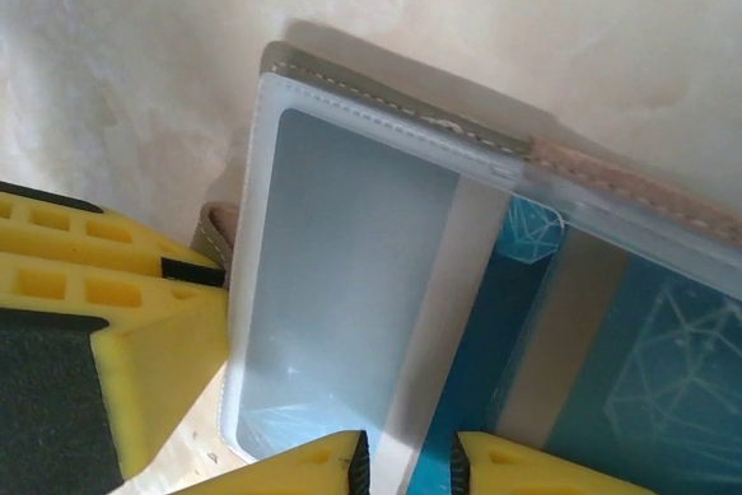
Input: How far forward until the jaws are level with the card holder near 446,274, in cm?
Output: 0.8
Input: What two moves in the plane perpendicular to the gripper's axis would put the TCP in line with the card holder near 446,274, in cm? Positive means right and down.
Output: 0.6, -3.4
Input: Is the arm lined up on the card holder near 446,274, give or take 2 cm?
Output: Nope
